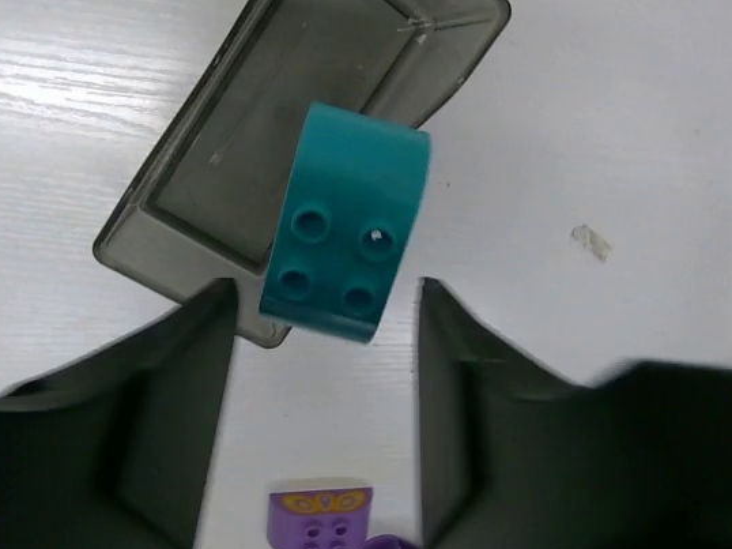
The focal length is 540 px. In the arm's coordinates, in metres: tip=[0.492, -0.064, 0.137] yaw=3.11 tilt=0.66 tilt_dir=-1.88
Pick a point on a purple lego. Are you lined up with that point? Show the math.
Purple lego: pixel (309, 521)
Spot straight below the gripper: (310, 292)
Offset right in the image ≈ 0.017 m
Offset up in the image ≈ -0.180 m
Image right, in the arm's axes = (cos(yaw), sin(yaw)) = (cos(3.11), sin(3.11)) = (-1.000, 0.032)
Image up, in the arm's axes = (-sin(yaw), cos(yaw)) = (-0.032, -1.000)
Move = offset right × image right + offset up × image up = 0.017 × (-1.000, 0.032) + (-0.180) × (-0.032, -1.000) = (-0.011, 0.181) m
New position = tip + move = (0.492, -0.064) + (-0.011, 0.181) = (0.481, 0.117) m
Distance to move = √((-0.011)² + 0.181²) = 0.181 m
Lined up (within 0.02 m)? 0.181 ≥ 0.02, so no
